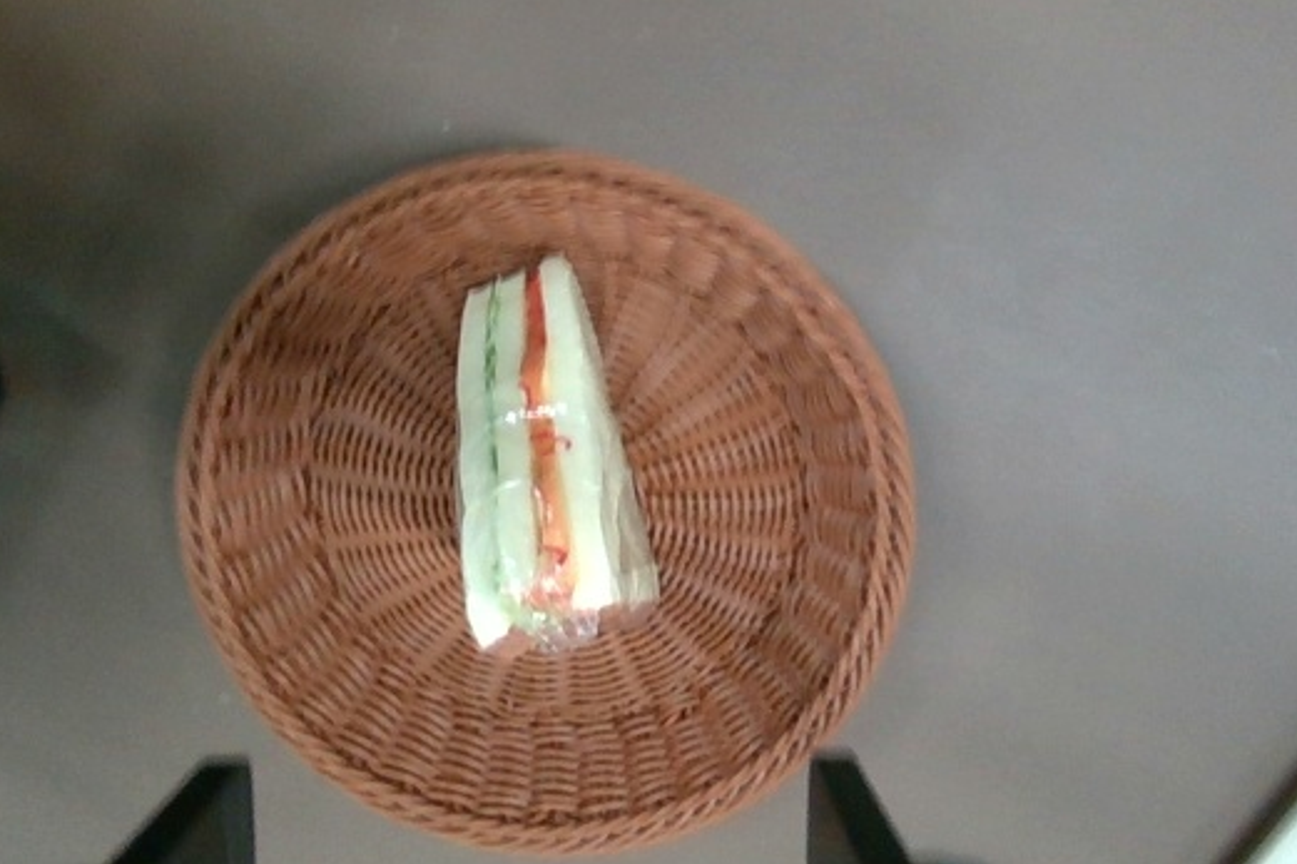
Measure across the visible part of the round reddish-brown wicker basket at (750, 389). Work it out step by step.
True span ~ 28.7 cm
Edge pixels: (298, 751), (796, 253)
Span in the image = sqrt((796 - 298)**2 + (751 - 253)**2) = 704 px
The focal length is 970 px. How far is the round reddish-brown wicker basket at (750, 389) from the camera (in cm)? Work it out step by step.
Distance = focal length * true span / span in the image = 970 * 28.7 / 704 = 39.5 cm
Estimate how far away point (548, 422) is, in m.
0.33
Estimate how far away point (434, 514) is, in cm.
42.0
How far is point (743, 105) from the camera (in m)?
0.40
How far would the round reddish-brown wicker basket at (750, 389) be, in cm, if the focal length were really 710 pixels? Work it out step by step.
Distance = focal length * true span / span in the image = 710 * 28.7 / 704 = 28.9 cm
